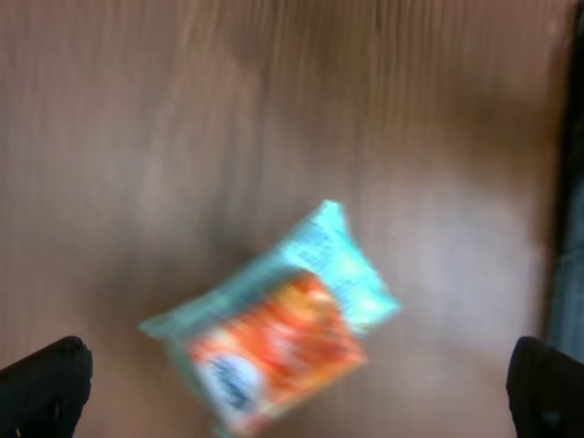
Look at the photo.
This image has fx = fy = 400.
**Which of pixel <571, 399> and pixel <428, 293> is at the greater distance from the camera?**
pixel <428, 293>

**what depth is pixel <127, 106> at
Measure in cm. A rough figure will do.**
31

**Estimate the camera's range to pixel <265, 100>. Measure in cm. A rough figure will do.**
33

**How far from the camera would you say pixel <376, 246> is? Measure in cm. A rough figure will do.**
34

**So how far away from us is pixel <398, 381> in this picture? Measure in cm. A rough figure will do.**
34

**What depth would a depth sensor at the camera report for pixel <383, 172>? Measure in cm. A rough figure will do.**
35

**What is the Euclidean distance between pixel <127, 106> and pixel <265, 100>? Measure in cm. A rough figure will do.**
11

